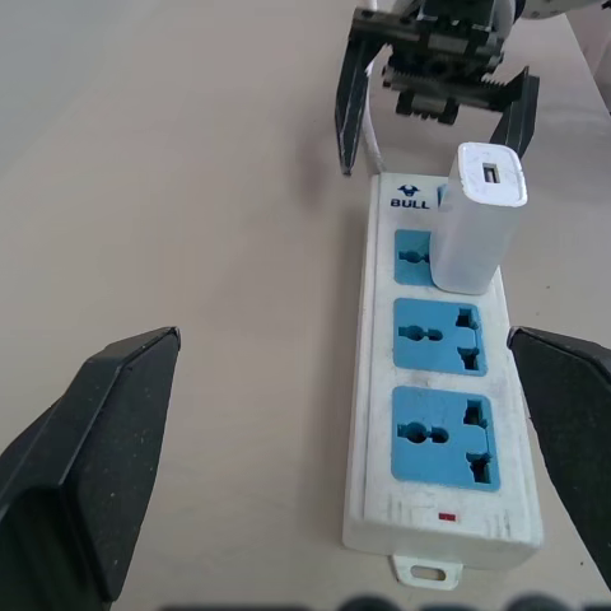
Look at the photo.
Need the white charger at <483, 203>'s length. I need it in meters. 0.057
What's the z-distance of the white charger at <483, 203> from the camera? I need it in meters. 0.166
